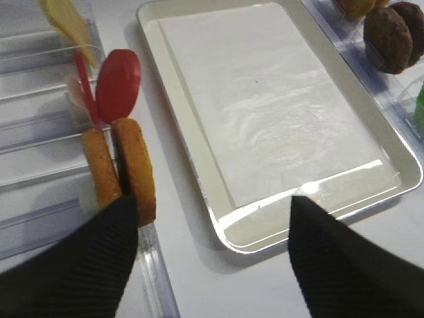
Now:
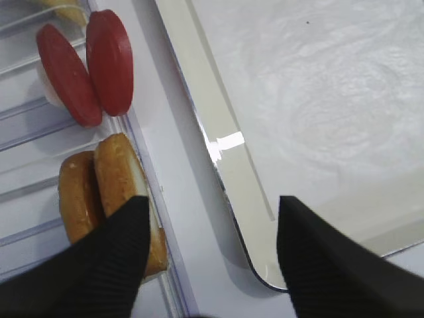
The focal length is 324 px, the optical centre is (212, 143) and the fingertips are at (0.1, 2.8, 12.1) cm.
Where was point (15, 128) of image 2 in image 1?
[21, 136]
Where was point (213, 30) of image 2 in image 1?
[191, 79]
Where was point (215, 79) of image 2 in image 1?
[191, 109]
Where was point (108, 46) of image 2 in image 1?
[124, 70]
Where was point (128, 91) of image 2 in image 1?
[133, 101]
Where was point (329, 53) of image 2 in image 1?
[271, 101]
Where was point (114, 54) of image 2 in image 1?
[127, 76]
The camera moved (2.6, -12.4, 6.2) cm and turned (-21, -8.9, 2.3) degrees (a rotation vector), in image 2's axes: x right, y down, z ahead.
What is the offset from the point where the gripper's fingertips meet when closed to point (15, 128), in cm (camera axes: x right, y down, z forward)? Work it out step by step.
Same point in image 1: (21, 136)
Lens distortion: small
With the camera's turn undone = (21, 136) rotated by (21, 8.9, -2.3) degrees = (71, 23)
Disparity in y = 23 - 128 = -105 px
Pixels from centre = 23 - 143 = -120 px
Depth = (focal length · move down - pixels from centre · move ahead) / disparity = (324 · (-12.4) - (-120) · 6.2) / (-105) = (-4017.6 - (-744)) / (-105) = -3273.6 / (-105) = 31.2 cm
Right of the camera ≈ -18.8 cm
Down from the camera ≈ -1.4 cm
From the fingertips = (right, down, depth) - fingertips = (-18.8, -1.4, 31.2) - (0.1, 2.8, 12.1) = (-18.9, -4.2, 19.1) cm
Would the fingertips close on that exact spot? no
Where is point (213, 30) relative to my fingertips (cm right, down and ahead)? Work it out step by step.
Same point in image 1: (191, 79)
Lens distortion: small
With the camera's turn undone = (191, 79) rotated by (21, 8.9, -2.3) degrees = (237, -61)
Disparity in y = -61 - 30 = -91 px
Pixels from centre = -61 - 143 = -204 px
Depth = (focal length · move down - pixels from centre · move ahead) / disparity = (324 · (-12.4) - (-204) · 6.2) / (-91) = (-4017.6 - (-1264.8)) / (-91) = -2752.8 / (-91) = 30.3 cm
Right of the camera = (x - centre x) · depth / focal length = (213 - 212) · 30.3 / 324 = 0.1 cm
Down from the camera = (y - centre y) · depth / focal length = (30 - 143) · 30.3 / 324 = -10.6 cm
From the fingertips = (right, down, depth) - fingertips = (0.1, -10.6, 30.3) - (0.1, 2.8, 12.1) = (0.0, -13.4, 18.2) cm
Would the fingertips close on that exact spot? no
